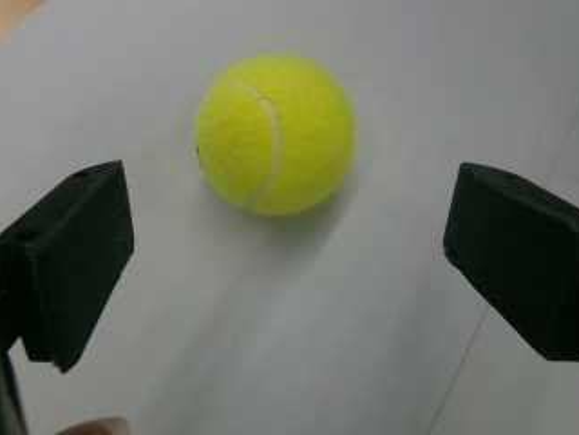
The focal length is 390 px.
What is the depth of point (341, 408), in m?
0.156
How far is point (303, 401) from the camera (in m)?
0.157
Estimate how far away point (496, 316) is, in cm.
17.3
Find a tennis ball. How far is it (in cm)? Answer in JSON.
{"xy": [274, 120], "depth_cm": 13.8}
